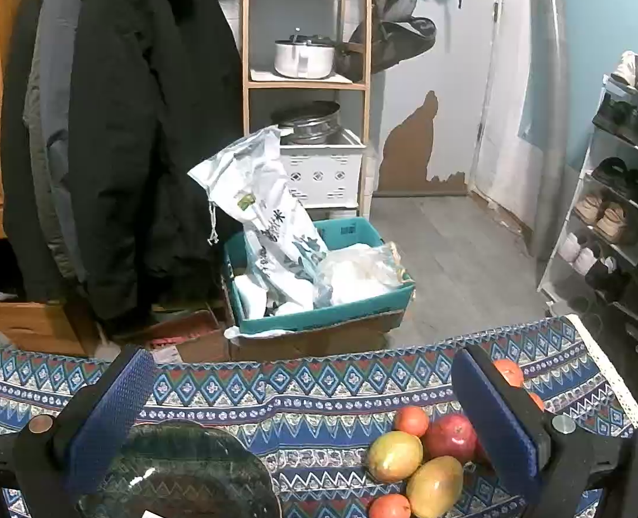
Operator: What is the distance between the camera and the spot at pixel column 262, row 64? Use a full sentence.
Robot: Measured from the camera, the spot at pixel column 262, row 64 is 36.7 inches away.
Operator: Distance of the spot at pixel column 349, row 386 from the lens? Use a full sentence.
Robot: The distance between the lens and the spot at pixel column 349, row 386 is 19.3 inches.
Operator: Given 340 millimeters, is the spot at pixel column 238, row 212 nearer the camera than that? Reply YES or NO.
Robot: NO.
